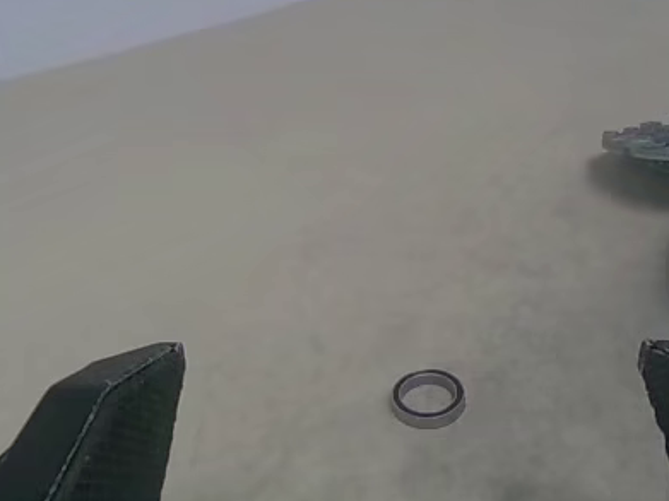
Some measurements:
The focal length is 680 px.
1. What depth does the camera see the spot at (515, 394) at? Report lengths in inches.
The depth is 6.6 in.
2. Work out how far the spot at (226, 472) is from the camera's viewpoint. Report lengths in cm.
The spot at (226, 472) sits about 15.7 cm away.
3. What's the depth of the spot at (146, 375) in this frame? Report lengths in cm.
The spot at (146, 375) sits about 8.5 cm away.
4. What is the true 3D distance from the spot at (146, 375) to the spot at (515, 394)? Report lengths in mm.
It's about 109 mm.
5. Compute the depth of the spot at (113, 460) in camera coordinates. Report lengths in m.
Looks like 0.072 m.
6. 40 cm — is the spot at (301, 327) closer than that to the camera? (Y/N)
Y.
